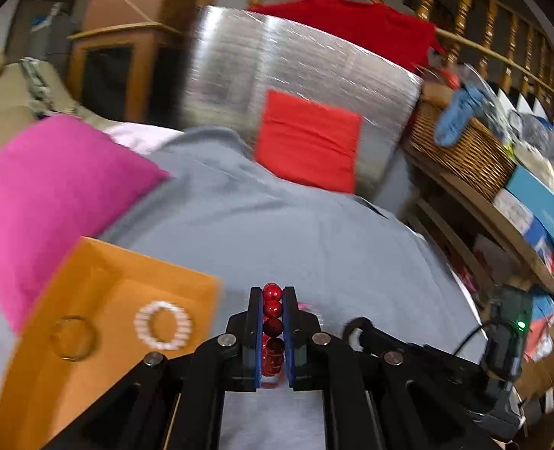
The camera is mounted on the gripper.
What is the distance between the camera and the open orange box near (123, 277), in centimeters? Around 27.6 cm
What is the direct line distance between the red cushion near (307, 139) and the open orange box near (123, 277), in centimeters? Around 76.7 cm
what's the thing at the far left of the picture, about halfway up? it's a bright pink cushion.
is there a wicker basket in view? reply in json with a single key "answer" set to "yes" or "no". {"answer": "yes"}
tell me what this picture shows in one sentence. a black gripper holds some shiny red beads over a grey fabric surface, with an open orange box, bright cushions and a wicker basket around it.
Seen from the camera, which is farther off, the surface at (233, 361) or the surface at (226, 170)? The surface at (226, 170)
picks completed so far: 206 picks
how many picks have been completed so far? 206 picks have been completed so far.
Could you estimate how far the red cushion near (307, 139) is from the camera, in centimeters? Around 84.3 cm
